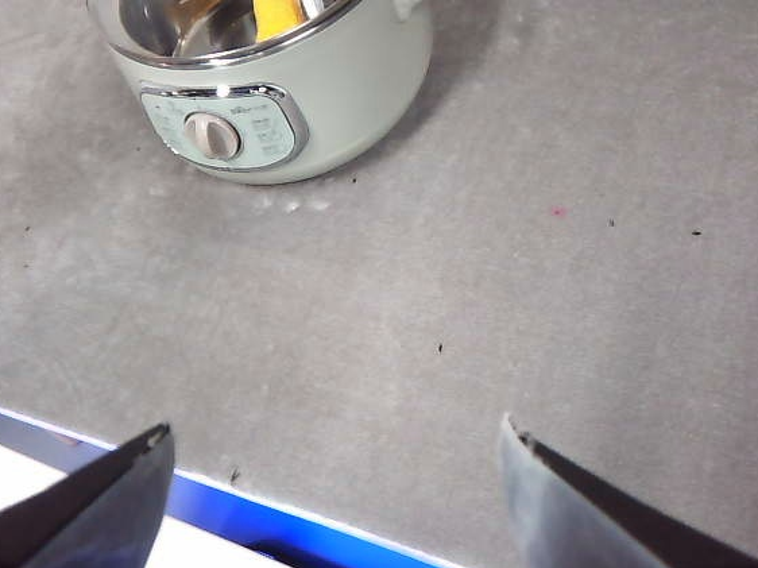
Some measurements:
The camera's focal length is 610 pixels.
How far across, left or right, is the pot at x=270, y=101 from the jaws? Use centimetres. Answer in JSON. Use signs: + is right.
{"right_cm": -4.9}

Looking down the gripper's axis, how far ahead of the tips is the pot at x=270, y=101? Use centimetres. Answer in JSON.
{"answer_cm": 30.6}

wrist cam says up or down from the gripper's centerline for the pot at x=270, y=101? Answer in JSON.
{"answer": "up"}

